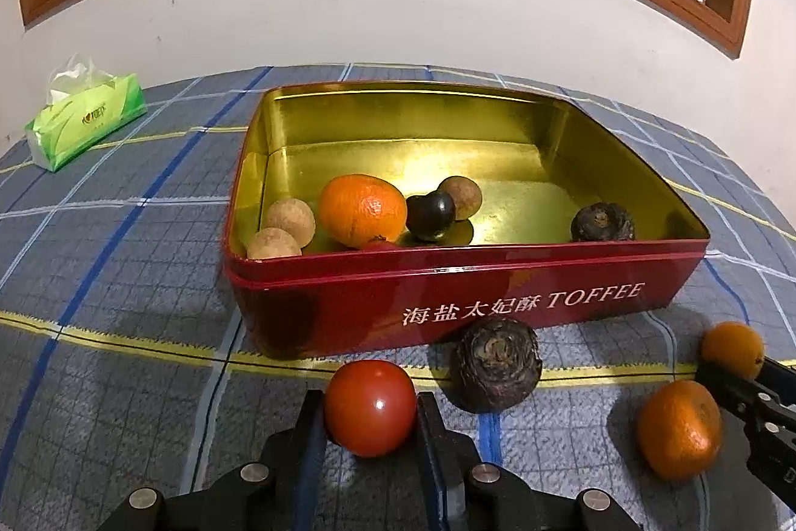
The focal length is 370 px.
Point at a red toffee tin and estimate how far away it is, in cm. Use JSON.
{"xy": [487, 300], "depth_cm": 13.3}
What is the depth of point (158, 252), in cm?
18.3
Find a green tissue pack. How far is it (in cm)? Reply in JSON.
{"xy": [85, 119], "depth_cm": 26.8}
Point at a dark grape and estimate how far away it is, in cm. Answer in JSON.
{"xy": [430, 215], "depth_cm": 17.6}
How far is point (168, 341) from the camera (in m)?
0.148
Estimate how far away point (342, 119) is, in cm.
24.2
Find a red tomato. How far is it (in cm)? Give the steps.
Location: (369, 407)
Opposite edges: (324, 409), (416, 409)
Size in the image = 416 - 324 = 92 px
Real size ≈ 2.8 cm
Depth = focal length · real size / size in the image = 370 · 2.8 / 92 = 11.3 cm
